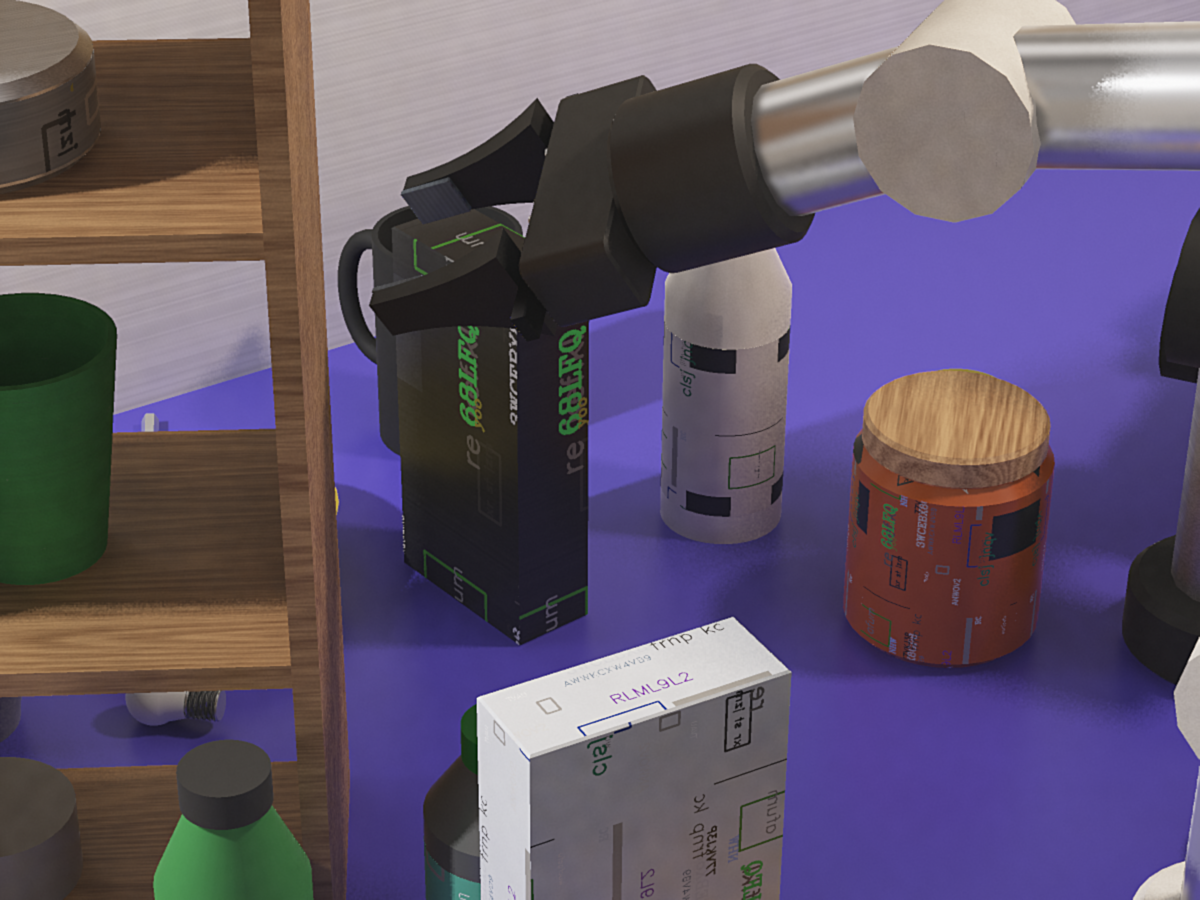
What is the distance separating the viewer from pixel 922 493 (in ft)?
3.589

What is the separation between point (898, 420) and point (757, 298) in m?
0.094

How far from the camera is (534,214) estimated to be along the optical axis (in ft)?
2.998

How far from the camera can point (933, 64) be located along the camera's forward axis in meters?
0.829

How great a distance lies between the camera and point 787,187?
878 millimetres

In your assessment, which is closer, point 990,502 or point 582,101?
point 582,101

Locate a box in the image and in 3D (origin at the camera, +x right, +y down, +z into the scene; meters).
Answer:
[493,451], at (-0.045, 0.001, 1.114)

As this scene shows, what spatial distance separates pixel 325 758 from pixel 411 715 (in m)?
0.228

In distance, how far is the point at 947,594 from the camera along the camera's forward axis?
1.112 m

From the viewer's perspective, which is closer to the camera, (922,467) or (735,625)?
(735,625)

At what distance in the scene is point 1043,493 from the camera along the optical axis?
110.9 centimetres

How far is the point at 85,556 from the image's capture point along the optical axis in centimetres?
89.8

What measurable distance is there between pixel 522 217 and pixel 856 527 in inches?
14.34

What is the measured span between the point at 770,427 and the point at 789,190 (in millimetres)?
331

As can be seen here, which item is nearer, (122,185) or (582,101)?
(122,185)

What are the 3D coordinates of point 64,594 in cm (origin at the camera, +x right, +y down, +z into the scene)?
(-18.0, 4.9, 88.8)

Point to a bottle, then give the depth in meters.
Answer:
(725, 398), 1.183 meters

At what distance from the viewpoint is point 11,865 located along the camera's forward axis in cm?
96.6

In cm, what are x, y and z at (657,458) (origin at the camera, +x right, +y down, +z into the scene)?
(2.8, 0.4, 128.9)
